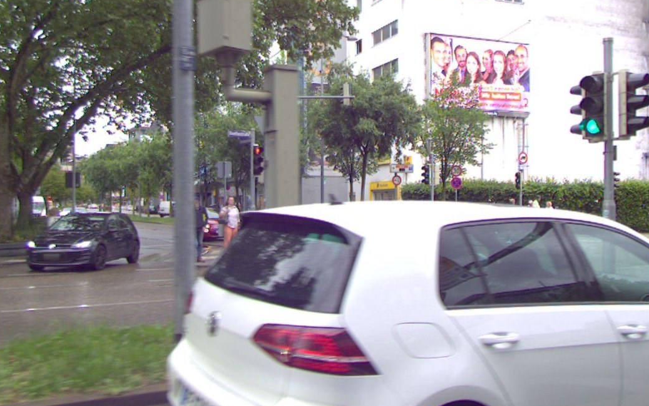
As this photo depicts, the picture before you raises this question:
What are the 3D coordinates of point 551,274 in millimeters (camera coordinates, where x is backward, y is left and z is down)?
(-3019, -1089, 331)

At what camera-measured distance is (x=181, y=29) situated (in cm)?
516

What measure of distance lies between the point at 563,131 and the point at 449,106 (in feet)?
79.9

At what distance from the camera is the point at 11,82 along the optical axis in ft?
73.4

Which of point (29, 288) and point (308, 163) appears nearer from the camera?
point (29, 288)

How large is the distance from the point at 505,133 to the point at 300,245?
4991 cm

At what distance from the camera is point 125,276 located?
41.8ft

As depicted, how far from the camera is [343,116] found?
31.9m

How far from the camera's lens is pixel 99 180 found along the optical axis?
71.4m

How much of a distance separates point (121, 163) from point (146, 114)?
1919cm

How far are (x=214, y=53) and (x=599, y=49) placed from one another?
221 inches

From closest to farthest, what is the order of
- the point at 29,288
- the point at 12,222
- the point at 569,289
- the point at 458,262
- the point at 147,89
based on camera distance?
the point at 458,262 < the point at 569,289 < the point at 29,288 < the point at 12,222 < the point at 147,89

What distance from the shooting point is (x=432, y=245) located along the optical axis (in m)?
2.85

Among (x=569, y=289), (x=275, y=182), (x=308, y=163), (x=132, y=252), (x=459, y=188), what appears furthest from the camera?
(x=308, y=163)

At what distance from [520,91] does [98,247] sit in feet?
136

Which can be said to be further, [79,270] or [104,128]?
[104,128]

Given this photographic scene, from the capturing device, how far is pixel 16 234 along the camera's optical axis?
21350mm

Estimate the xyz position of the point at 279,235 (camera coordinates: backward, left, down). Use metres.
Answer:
(-2.75, 0.20, 0.14)

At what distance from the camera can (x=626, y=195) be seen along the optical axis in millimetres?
32984

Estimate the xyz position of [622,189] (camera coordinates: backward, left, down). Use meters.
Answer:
(-33.04, -15.59, -0.70)

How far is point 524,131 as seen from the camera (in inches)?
1997

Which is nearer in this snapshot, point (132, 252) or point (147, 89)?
point (132, 252)

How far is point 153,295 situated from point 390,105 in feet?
65.3
